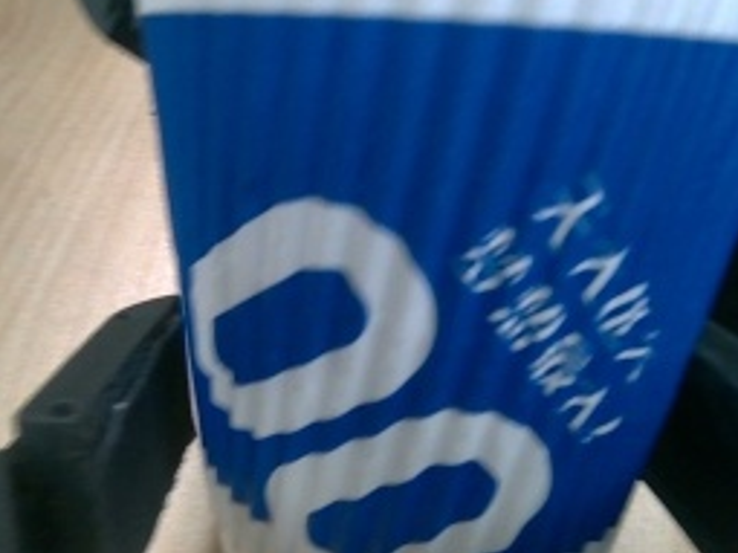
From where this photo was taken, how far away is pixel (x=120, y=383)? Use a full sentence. Seen from the camera, pixel (x=120, y=383) lies at a depth of 71mm.
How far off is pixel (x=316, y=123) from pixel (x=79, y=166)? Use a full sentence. Between pixel (x=79, y=166) and pixel (x=316, y=123), the distance is 150mm.
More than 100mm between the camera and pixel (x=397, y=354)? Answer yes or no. no
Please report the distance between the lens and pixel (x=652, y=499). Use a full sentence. Pixel (x=652, y=499) has a depth from the camera of 161mm.
